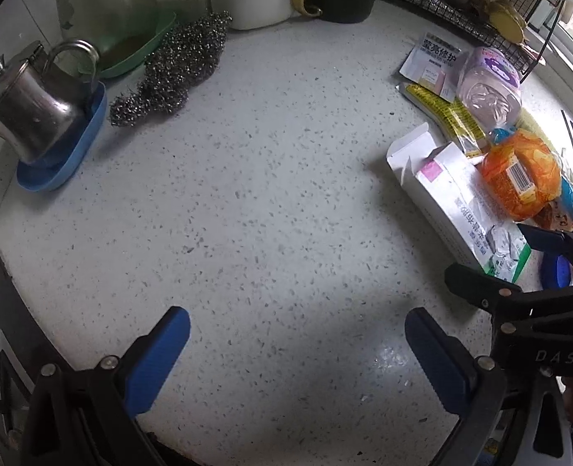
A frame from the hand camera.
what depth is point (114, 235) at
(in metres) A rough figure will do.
0.15 m.
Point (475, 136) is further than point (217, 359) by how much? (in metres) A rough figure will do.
Around 0.04 m, I think.
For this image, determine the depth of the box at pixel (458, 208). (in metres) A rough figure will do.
Close to 0.13 m.
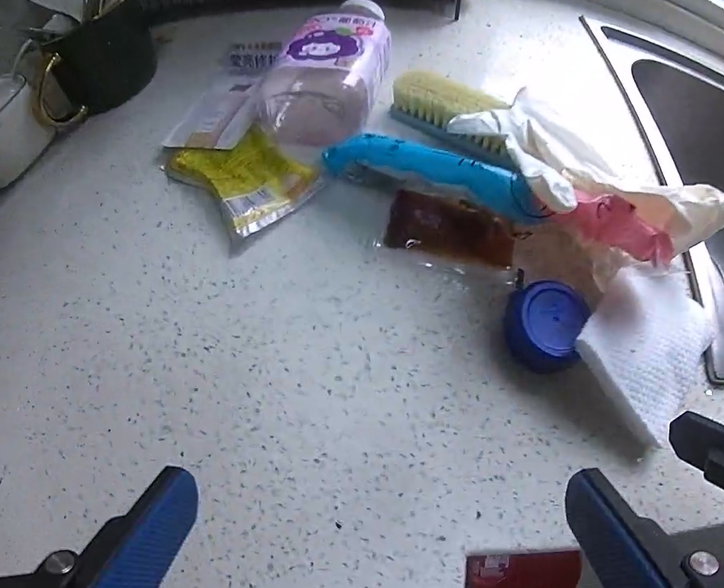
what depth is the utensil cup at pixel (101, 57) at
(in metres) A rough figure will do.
0.24 m.
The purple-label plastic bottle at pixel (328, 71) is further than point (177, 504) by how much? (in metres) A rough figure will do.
Around 0.12 m, I think.
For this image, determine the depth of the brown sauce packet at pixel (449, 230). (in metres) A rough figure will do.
Close to 0.22 m.
